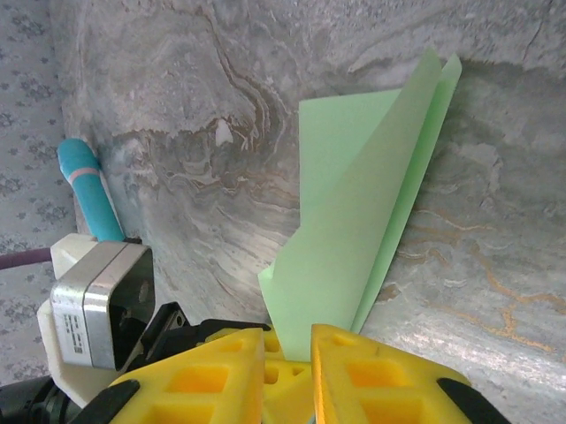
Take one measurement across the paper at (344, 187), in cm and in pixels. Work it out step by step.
Physical span ≈ 12.5 cm
Edge pixels: (285, 354), (378, 93)
Apparent span = √((378 − 285)² + (354 − 93)²) = 277 px
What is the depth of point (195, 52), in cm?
25.4
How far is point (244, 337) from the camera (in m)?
0.083
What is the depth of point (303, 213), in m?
0.187
